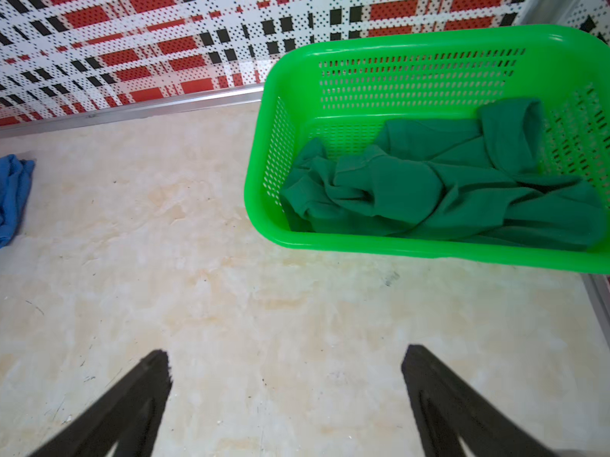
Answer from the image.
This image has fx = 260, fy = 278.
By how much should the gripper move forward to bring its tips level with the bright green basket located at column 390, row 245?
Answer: roughly 13.5 cm
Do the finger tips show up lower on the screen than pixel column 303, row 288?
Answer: yes
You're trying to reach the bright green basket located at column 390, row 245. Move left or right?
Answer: right
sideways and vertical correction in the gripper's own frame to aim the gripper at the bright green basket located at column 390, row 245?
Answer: 9.7 cm right; 3.2 cm down
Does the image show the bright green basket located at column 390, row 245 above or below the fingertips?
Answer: above
